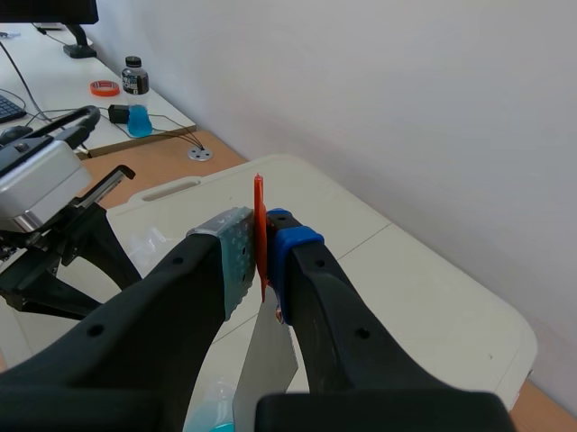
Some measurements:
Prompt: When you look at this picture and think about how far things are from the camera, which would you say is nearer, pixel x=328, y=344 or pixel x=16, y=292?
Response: pixel x=328, y=344

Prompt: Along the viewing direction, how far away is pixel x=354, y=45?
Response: about 699 mm

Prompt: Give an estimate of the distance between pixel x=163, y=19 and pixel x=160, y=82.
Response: about 230 mm

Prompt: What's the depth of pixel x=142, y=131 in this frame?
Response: about 1070 mm

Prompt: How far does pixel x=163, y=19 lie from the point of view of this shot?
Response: about 1118 mm

